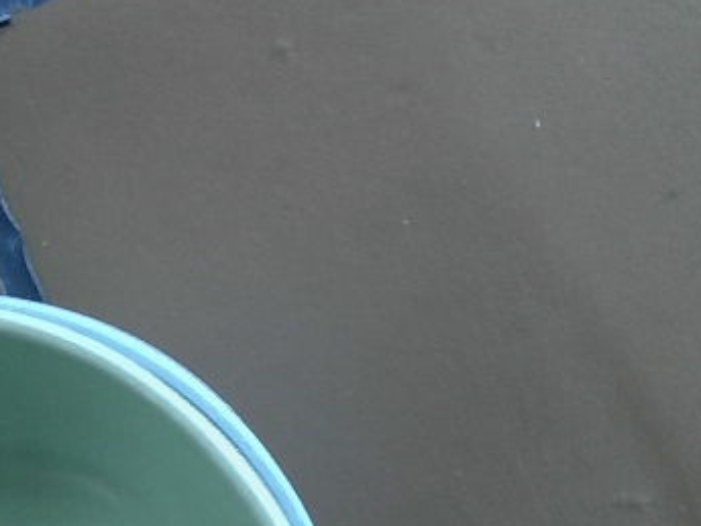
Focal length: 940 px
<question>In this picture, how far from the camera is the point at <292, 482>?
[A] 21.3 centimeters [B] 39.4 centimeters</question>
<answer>A</answer>
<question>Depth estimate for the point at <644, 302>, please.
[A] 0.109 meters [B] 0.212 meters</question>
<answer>B</answer>
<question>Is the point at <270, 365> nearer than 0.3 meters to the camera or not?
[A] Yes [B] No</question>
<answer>A</answer>
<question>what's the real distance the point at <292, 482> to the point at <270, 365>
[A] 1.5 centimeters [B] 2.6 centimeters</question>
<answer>B</answer>
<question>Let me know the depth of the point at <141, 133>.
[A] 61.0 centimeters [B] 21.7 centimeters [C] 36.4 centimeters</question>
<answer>B</answer>
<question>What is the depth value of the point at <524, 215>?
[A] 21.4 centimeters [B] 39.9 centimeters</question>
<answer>A</answer>
